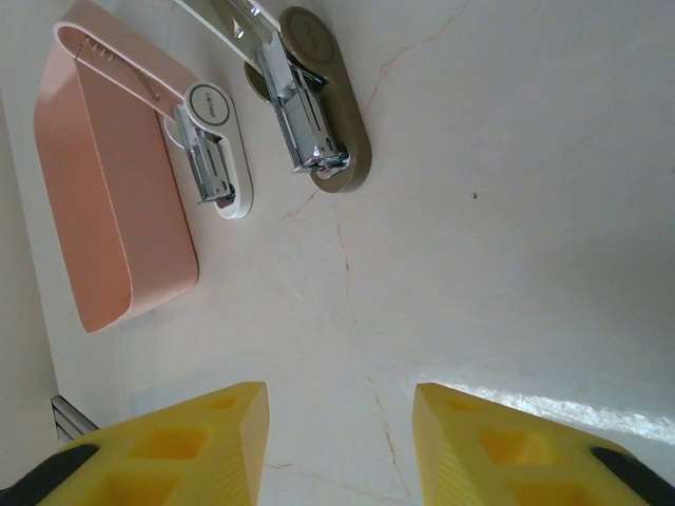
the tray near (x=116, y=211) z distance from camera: 227 mm.
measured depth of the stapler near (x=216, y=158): 204 mm.
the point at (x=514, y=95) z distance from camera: 116 mm.
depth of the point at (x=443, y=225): 137 mm.
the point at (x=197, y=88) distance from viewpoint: 196 mm.
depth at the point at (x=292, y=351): 206 mm.
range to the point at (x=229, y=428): 68 mm.
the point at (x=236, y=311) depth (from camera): 237 mm.
